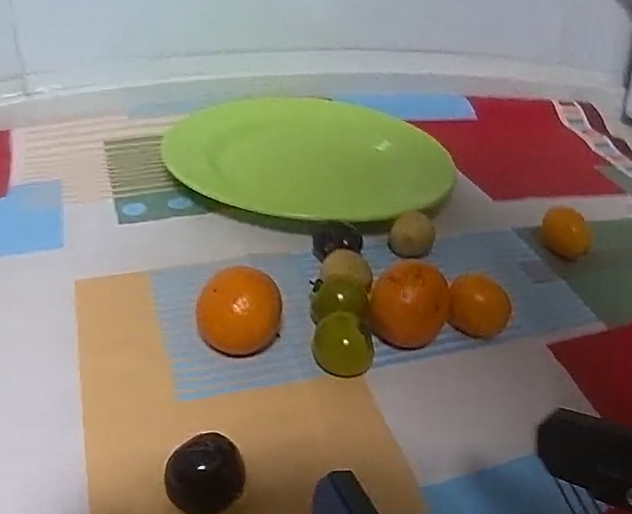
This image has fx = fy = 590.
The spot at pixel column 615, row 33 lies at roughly 0.653 m from the camera.
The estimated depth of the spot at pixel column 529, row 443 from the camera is 0.246 m.
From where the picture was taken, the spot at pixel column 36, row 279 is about 0.305 m away.
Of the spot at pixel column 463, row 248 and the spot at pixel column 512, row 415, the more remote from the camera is the spot at pixel column 463, row 248.
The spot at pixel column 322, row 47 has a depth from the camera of 0.540 m.
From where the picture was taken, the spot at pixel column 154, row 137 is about 0.471 m away.
